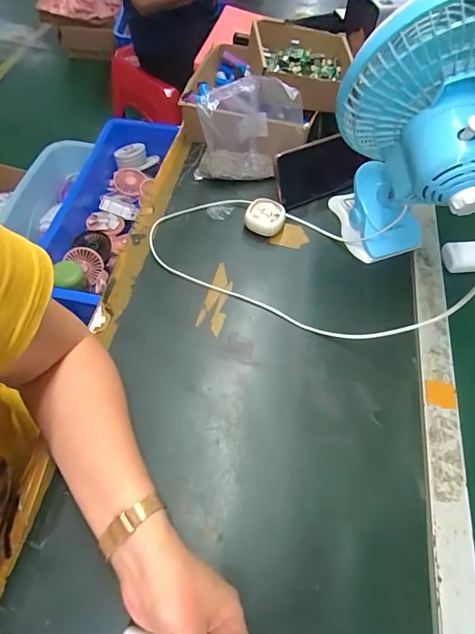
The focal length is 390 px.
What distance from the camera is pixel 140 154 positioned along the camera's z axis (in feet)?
3.356

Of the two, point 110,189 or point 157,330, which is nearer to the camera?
point 157,330

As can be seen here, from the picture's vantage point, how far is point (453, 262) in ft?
1.735

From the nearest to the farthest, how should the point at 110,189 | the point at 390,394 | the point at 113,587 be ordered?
the point at 113,587, the point at 390,394, the point at 110,189

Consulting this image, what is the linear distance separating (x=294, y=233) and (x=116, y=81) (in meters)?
1.000

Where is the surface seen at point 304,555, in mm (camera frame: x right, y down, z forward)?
(63, 221, 371)

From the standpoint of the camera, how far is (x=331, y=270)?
55.3 centimetres

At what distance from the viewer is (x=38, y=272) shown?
0.977ft

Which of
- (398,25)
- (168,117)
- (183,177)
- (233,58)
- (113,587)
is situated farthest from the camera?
(168,117)

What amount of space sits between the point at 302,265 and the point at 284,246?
0.122ft

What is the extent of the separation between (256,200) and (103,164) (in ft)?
2.190

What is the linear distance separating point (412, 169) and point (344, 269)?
0.551 feet

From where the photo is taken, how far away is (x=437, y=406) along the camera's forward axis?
43.9 centimetres

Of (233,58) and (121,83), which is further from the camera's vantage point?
(121,83)

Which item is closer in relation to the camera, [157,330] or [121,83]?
[157,330]

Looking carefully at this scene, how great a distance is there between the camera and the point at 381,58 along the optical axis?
34.6cm

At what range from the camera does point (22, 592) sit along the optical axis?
350 mm

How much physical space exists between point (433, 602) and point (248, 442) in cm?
21.2

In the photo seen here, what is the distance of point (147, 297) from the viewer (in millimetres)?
493

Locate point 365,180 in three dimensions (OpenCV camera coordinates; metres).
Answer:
(0.182, -0.193, 0.539)

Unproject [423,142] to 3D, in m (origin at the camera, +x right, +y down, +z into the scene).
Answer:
(0.192, -0.180, 0.388)

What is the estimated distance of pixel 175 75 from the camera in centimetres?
128.0

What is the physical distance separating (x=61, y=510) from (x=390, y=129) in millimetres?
508
